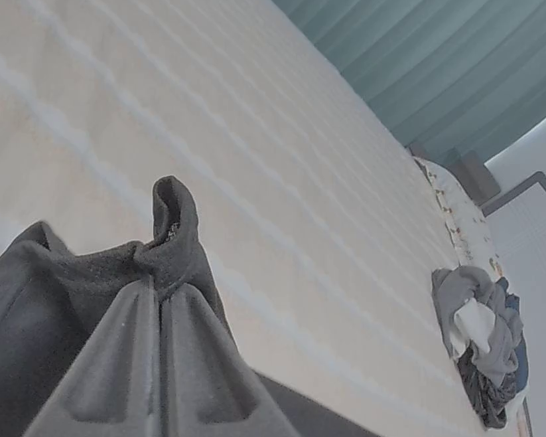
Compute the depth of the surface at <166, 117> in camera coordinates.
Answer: approximately 273 millimeters
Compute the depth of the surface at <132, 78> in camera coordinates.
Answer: approximately 256 millimeters
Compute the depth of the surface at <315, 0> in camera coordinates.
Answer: approximately 1370 millimeters
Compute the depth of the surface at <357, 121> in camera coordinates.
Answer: approximately 949 millimeters
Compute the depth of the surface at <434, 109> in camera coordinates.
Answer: approximately 1708 millimeters
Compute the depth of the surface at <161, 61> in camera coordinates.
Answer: approximately 303 millimeters
